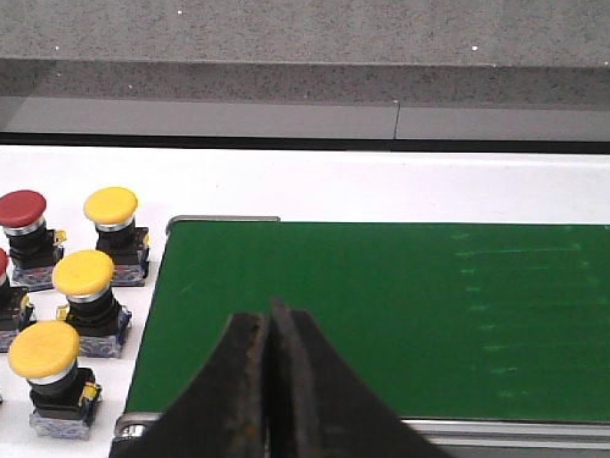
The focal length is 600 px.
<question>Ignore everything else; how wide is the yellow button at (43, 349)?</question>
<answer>3.8 centimetres</answer>
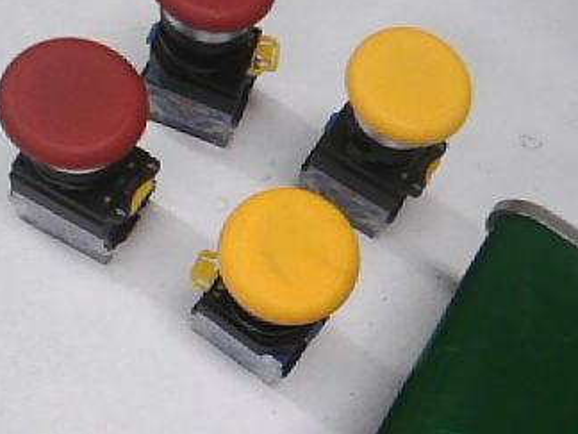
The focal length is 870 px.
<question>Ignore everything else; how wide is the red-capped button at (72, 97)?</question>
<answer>3.7 centimetres</answer>
